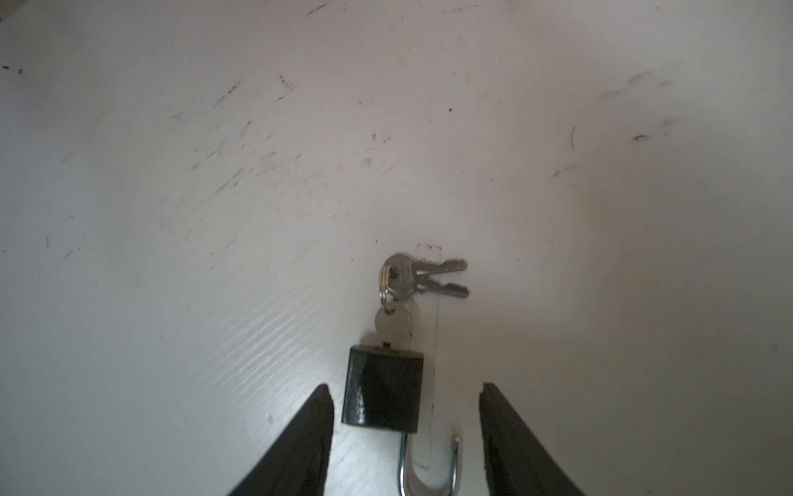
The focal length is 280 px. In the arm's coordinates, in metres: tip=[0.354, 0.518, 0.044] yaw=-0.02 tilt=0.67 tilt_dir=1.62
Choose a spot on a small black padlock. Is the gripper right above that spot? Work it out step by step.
Small black padlock: at (382, 387)
Going straight down, the gripper lands at: (406, 383)
Gap right in the picture ≈ -0.009 m
Gap up in the picture ≈ -0.002 m
Picture right, in the arm's axes = (cos(yaw), sin(yaw)) = (cos(-0.02), sin(-0.02)) = (1.000, -0.020)
Picture up, in the arm's axes = (-sin(yaw), cos(yaw)) = (0.020, 1.000)
Move = gap right × picture right + gap up × picture up = -0.009 × (1.000, -0.020) + (-0.002) × (0.020, 1.000) = (-0.009, -0.002) m
Target = tip + move = (0.354, 0.518) + (-0.009, -0.002) = (0.345, 0.516) m
Length of the move = √((-0.009)² + (-0.002)²) = 0.009 m
Lined up (within 0.02 m)? 0.009 < 0.02, so yes
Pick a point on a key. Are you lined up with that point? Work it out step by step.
Key: at (397, 321)
Going straight down, the gripper lands at: (406, 383)
Gap right in the picture ≈ -0.003 m
Gap up in the picture ≈ 0.022 m
Picture right, in the arm's axes = (cos(yaw), sin(yaw)) = (cos(-0.02), sin(-0.02)) = (1.000, -0.020)
Picture up, in the arm's axes = (-sin(yaw), cos(yaw)) = (0.020, 1.000)
Move = gap right × picture right + gap up × picture up = -0.003 × (1.000, -0.020) + 0.022 × (0.020, 1.000) = (-0.003, 0.022) m
Target = tip + move = (0.354, 0.518) + (-0.003, 0.022) = (0.351, 0.540) m
Length of the move = √((-0.003)² + 0.022²) = 0.022 m
Lined up (within 0.02 m)? 0.022 ≥ 0.02, so no
